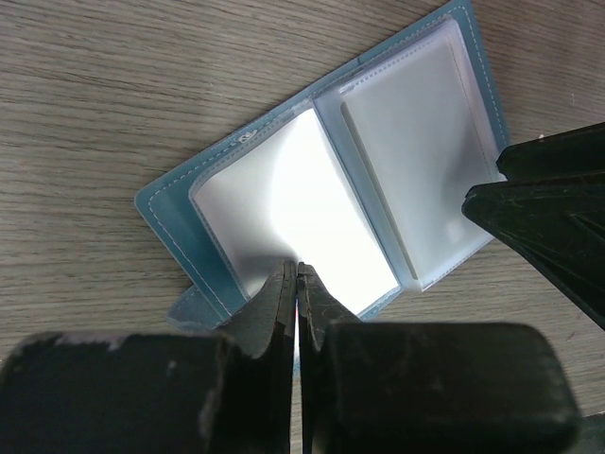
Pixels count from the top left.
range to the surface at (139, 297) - 13.8 centimeters.
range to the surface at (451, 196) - 16.3 centimeters.
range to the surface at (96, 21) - 11.5 centimeters.
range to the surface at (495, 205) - 13.8 centimeters.
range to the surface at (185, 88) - 12.8 centimeters.
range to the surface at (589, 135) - 14.0 centimeters.
